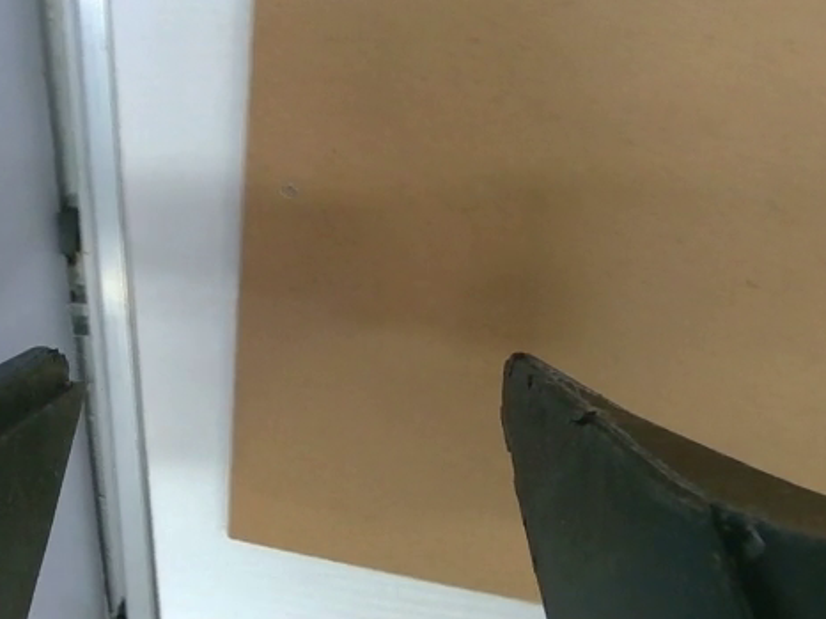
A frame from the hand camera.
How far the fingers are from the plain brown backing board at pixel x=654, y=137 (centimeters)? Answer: Looks like 10.0 cm.
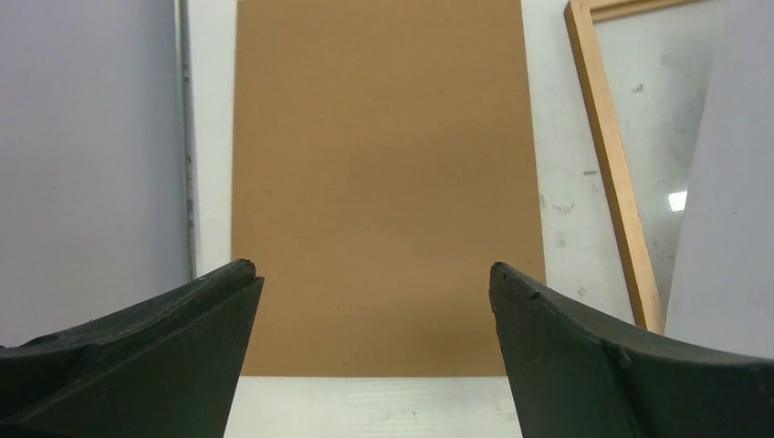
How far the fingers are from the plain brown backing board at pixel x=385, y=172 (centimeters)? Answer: Looks like 25.0 cm.
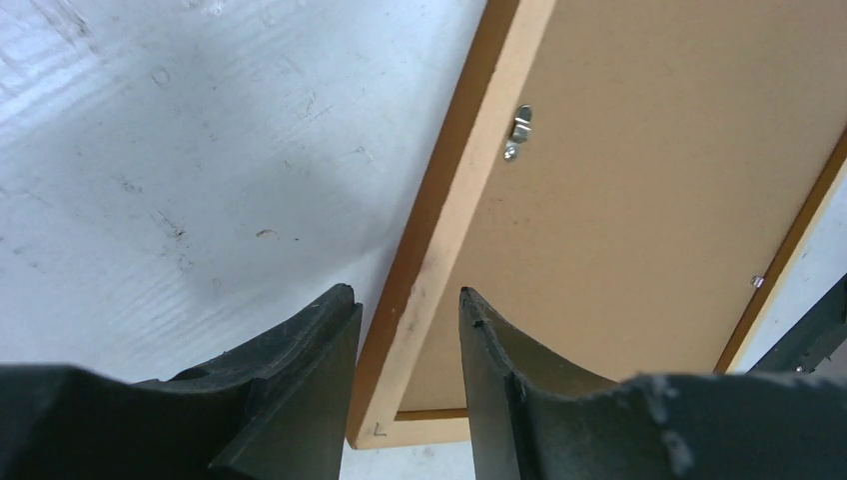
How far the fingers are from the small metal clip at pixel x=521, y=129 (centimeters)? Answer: Looks like 8.4 cm.
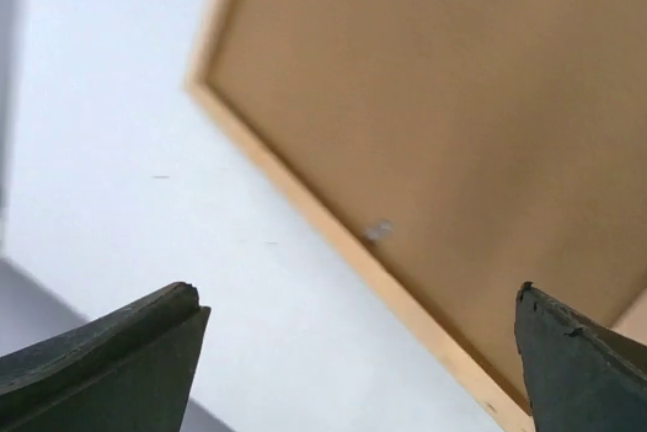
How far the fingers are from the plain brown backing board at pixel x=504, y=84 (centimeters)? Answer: Looks like 21.4 cm.
